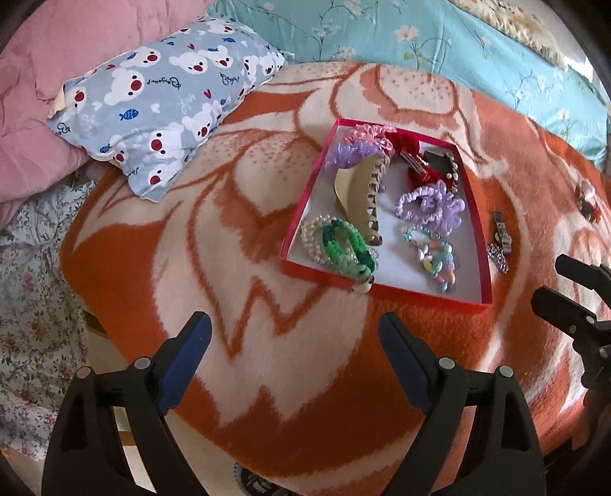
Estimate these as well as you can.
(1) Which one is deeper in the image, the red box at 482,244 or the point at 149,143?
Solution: point at 149,143
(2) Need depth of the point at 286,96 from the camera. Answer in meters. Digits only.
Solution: 0.458
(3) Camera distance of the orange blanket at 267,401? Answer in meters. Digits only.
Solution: 0.184
